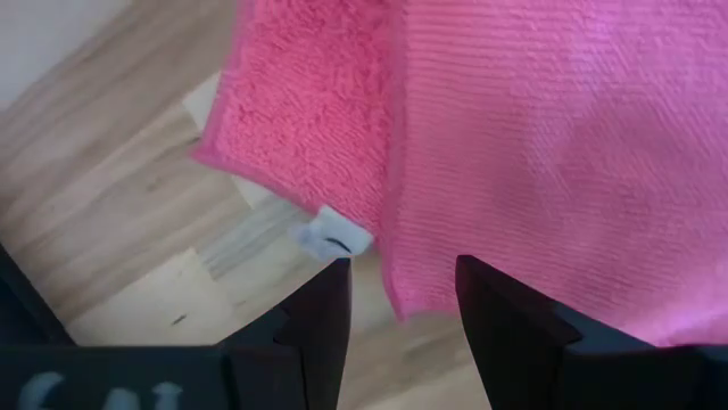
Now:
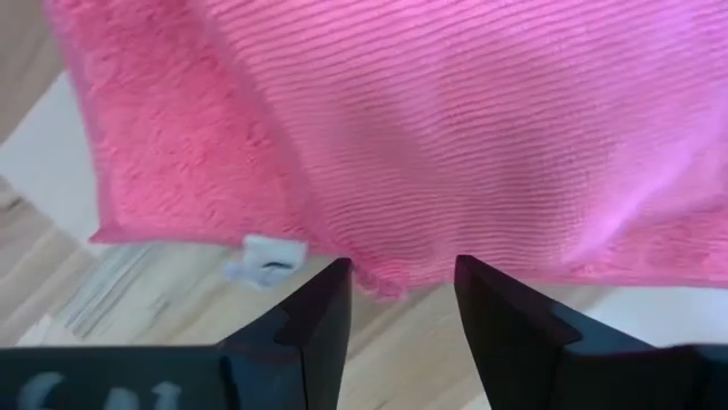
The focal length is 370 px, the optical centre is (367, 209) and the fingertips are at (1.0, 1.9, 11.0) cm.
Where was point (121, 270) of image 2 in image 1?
[268, 223]
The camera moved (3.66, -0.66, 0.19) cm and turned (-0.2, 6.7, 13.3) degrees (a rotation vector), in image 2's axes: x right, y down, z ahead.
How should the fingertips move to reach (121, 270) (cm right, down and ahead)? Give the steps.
Match in image 1: (268, 223)
Lens distortion: small
With the camera's turn undone = (268, 223) rotated by (0.2, -6.7, -13.3) degrees = (226, 251)
Disparity in x = 226 - 121 = 105 px
Pixels from centre = 226 - 367 = -141 px
Depth = (focal length * move right - pixels from centre * move ahead) / disparity = (370 * 3.66 - (-141) * 0.19) / 105 = (1354.2 - (-26.79)) / 105 = 1380.99 / 105 = 13.2 cm
Right of the camera = (x - centre x) * depth / focal length = (121 - 367) * 13.2 / 370 = -8.8 cm
Down from the camera = (y - centre y) * depth / focal length = (270 - 209) * 13.2 / 370 = 2.2 cm
Offset = (right, down, depth) - fingertips = (-8.8, 2.2, 13.2) - (1.0, 1.9, 11.0) = (-9.8, 0.3, 2.2) cm
Would the fingertips close on that exact spot? no
